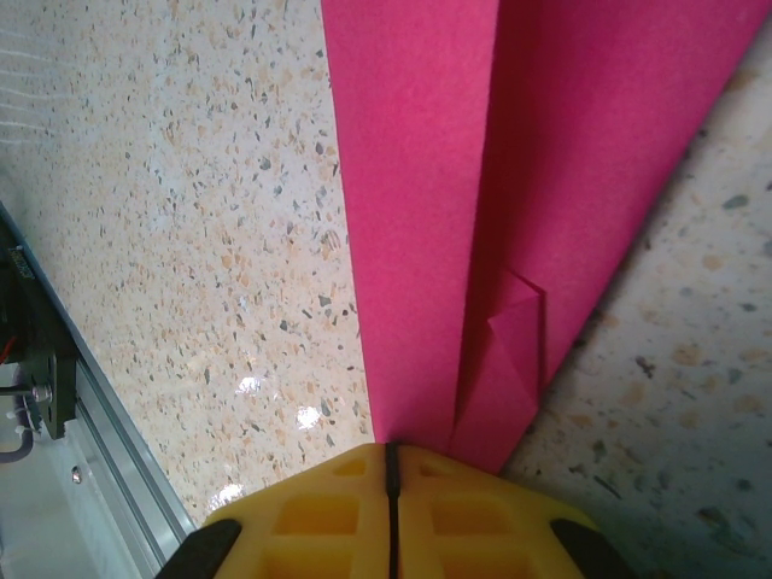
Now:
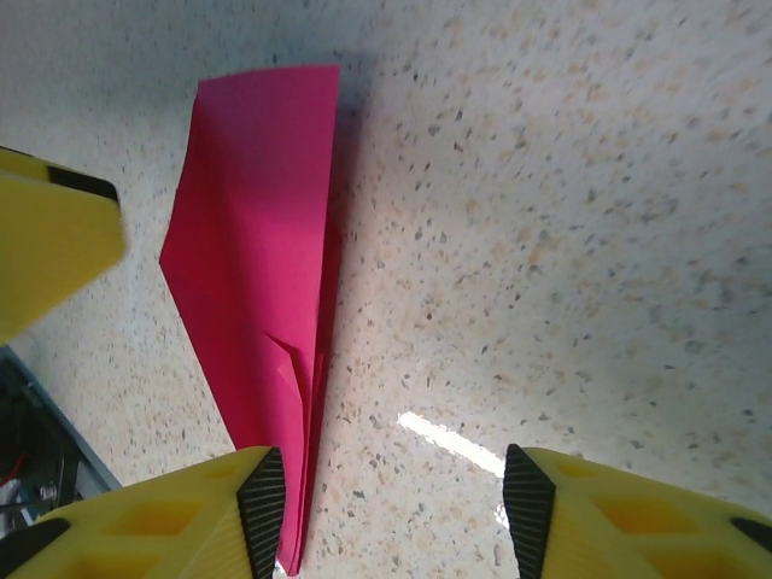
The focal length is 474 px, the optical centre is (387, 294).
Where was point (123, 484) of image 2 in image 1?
[128, 409]
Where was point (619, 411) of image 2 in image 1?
out of view
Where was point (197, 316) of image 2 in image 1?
moved
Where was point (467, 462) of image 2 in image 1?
out of view
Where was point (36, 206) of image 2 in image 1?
out of view
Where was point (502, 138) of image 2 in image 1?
out of view
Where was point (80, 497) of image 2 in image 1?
[81, 407]
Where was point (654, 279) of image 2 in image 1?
out of view
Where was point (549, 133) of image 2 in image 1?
out of view
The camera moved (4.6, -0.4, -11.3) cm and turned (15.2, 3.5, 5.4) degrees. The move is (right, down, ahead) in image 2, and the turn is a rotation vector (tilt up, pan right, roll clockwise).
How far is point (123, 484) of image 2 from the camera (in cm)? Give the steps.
Match in image 1: (128, 409)
Lens distortion: small
With the camera's turn undone = (128, 409) rotated by (-15.2, -3.5, -5.4) degrees = (75, 594)
Shift in y = 594 - 484 = 110 px
Pixels from centre = 594 - 294 = 300 px
Depth = (focal length · move down - pixels from centre · move ahead) / shift = (474 · (-0.4) - 300 · (-11.3)) / 110 = (-189.6 - (-3390)) / 110 = 3200.4 / 110 = 29.1 cm
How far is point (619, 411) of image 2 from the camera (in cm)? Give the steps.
Match in image 1: out of view, so can't triangulate
Depth ≈ 11.9 cm
